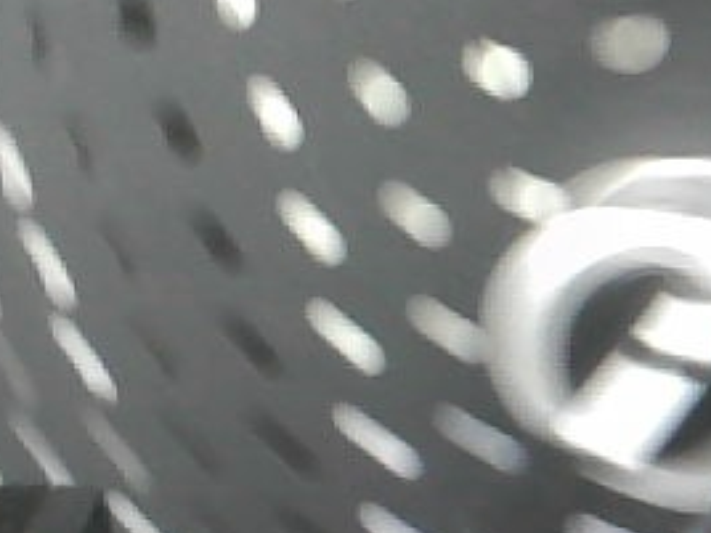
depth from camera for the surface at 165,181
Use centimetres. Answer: around 17.3 cm
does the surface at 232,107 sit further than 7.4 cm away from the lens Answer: yes
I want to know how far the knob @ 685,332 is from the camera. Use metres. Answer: around 0.136 m
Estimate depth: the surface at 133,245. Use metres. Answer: around 0.180 m
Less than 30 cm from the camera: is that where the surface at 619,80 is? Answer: yes
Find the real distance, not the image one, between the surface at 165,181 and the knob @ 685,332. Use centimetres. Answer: around 7.2 cm
